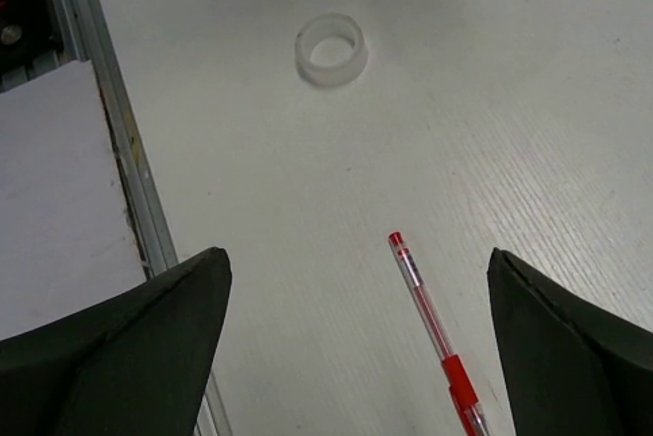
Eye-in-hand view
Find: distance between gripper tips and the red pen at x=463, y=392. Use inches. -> Approx. 8 inches
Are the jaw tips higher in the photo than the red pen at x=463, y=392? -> Yes
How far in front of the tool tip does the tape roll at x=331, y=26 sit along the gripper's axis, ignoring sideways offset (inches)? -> Approx. 11 inches
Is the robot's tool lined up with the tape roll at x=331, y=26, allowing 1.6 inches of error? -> No
